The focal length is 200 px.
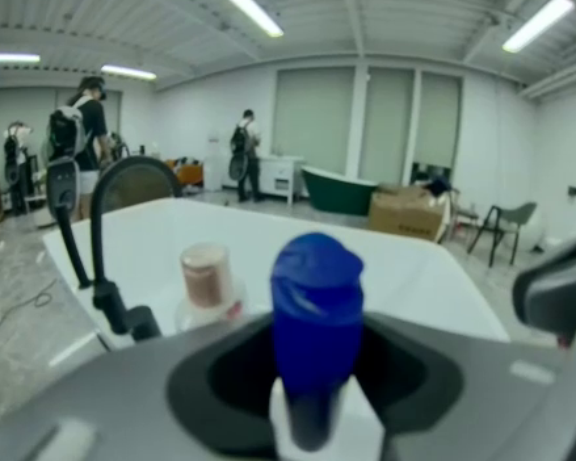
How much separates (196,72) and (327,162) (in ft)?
11.778

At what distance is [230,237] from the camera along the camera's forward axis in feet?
3.183

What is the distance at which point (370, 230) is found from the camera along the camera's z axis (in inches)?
81.12

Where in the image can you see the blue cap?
[316,306]

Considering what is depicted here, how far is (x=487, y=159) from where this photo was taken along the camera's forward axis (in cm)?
213.6

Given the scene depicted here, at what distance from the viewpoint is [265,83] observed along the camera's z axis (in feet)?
10.452

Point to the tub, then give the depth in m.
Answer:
(416, 272), 0.664 m

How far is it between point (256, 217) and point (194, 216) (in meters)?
0.383

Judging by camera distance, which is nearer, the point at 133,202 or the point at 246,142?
the point at 133,202

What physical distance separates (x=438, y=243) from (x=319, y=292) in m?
2.318

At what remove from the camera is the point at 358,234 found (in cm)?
74.2

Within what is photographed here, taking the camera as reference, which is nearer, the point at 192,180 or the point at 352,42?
the point at 352,42

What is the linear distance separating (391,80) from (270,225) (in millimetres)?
3415

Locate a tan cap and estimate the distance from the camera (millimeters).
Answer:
[205,277], 112 millimeters

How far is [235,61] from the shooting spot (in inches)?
121.68

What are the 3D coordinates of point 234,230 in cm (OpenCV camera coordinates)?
(-26.1, 0.2, 95.5)

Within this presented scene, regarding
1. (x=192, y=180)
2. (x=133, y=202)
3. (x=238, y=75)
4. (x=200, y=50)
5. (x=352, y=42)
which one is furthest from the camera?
(x=192, y=180)

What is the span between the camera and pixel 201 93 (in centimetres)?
369.5

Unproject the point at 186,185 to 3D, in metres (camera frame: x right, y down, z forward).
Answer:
(-2.209, -0.935, 4.052)

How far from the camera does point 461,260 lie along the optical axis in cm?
167.5
